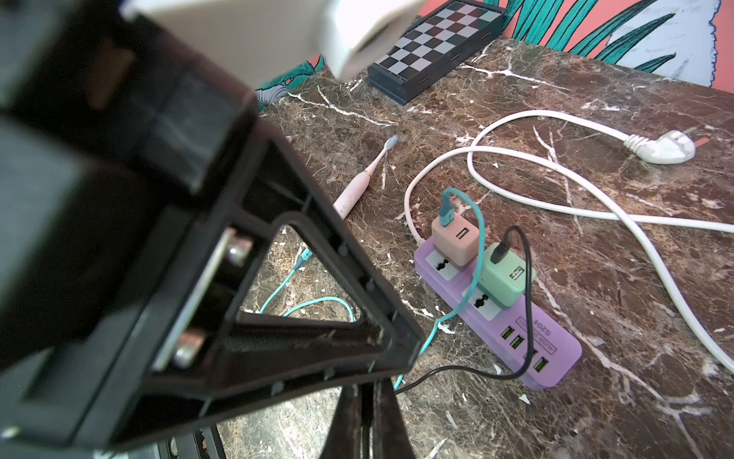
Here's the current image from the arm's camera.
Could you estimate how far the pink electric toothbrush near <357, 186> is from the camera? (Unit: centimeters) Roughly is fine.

That's 36 centimeters.

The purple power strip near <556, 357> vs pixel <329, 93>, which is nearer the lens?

It's the purple power strip near <556, 357>.

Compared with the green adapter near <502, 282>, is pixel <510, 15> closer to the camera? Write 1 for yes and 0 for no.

0

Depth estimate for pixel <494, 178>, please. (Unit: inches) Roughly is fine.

13 inches from the camera.

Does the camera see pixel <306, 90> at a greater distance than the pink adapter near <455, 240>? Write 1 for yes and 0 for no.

1

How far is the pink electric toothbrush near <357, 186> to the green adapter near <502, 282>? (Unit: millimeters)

That's roughly 220 millimeters.

